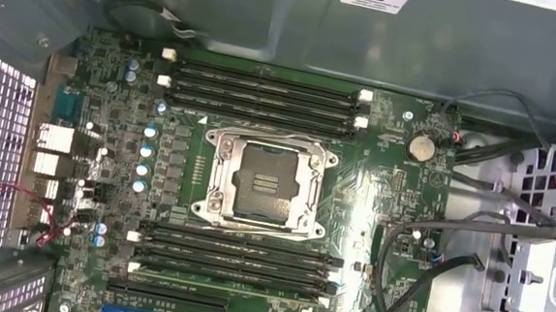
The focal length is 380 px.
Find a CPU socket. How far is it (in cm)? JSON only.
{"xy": [266, 176], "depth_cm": 29.2}
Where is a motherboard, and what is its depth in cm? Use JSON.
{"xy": [231, 190], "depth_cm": 28.7}
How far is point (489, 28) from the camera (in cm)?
18.7
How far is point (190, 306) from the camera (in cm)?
29.0
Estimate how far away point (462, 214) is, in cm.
31.7
